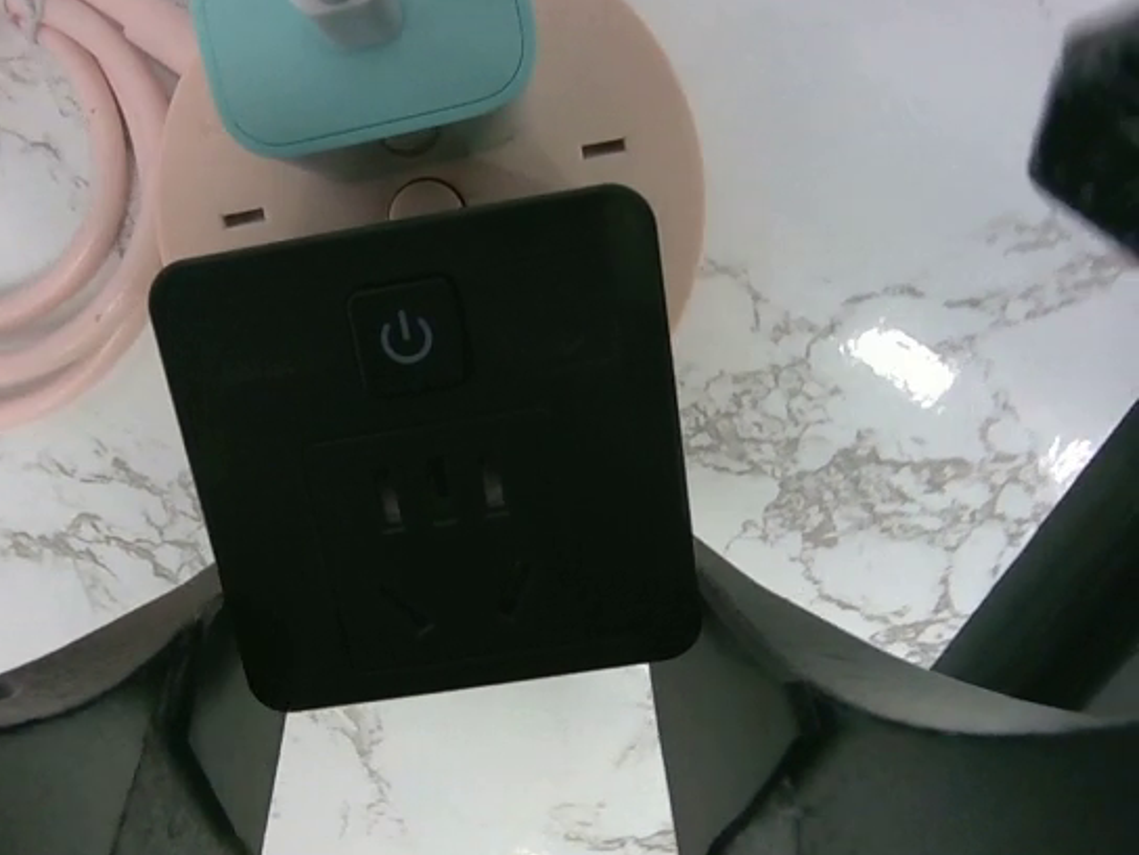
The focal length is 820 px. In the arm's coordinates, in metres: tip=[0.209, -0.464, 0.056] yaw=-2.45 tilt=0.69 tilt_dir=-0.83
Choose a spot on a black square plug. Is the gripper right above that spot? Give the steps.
Black square plug: at (428, 474)
Spot straight below the gripper: (472, 540)
Offset right in the image: about -0.002 m
Offset up in the image: about 0.024 m
Image right, in the arm's axes = (cos(yaw), sin(yaw)) = (cos(-2.45), sin(-2.45)) = (-0.770, -0.638)
Image up, in the arm's axes = (-sin(yaw), cos(yaw)) = (0.638, -0.770)
Move = offset right * image right + offset up * image up = -0.002 * (-0.770, -0.638) + 0.024 * (0.638, -0.770) = (0.017, -0.017) m
Goal = tip + move = (0.209, -0.464) + (0.017, -0.017) = (0.226, -0.481) m
Distance to move = sqrt(0.017^2 + (-0.017)^2) = 0.024 m
Lined up (within 0.02 m)? 0.024 >= 0.02, so no
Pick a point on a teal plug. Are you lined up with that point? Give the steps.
Teal plug: at (394, 91)
Spot straight below the gripper: (472, 540)
Offset right in the image: about -0.007 m
Offset up in the image: about 0.070 m
Image right, in the arm's axes = (cos(yaw), sin(yaw)) = (cos(-2.45), sin(-2.45)) = (-0.770, -0.638)
Image up, in the arm's axes = (-sin(yaw), cos(yaw)) = (0.638, -0.770)
Move = offset right * image right + offset up * image up = -0.007 * (-0.770, -0.638) + 0.070 * (0.638, -0.770) = (0.050, -0.049) m
Goal = tip + move = (0.209, -0.464) + (0.050, -0.049) = (0.259, -0.513) m
Distance to move = sqrt(0.050^2 + (-0.049)^2) = 0.070 m
Lined up (within 0.02 m)? 0.070 >= 0.02, so no
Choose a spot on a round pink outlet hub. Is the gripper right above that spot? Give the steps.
Round pink outlet hub: at (639, 120)
Spot straight below the gripper: (472, 540)
Offset right in the image: about 0.029 m
Offset up in the image: about 0.072 m
Image right, in the arm's axes = (cos(yaw), sin(yaw)) = (cos(-2.45), sin(-2.45)) = (-0.770, -0.638)
Image up, in the arm's axes = (-sin(yaw), cos(yaw)) = (0.638, -0.770)
Move = offset right * image right + offset up * image up = 0.029 * (-0.770, -0.638) + 0.072 * (0.638, -0.770) = (0.024, -0.074) m
Goal = tip + move = (0.209, -0.464) + (0.024, -0.074) = (0.233, -0.538) m
Distance to move = sqrt(0.024^2 + (-0.074)^2) = 0.078 m
Lined up (within 0.02 m)? 0.078 >= 0.02, so no
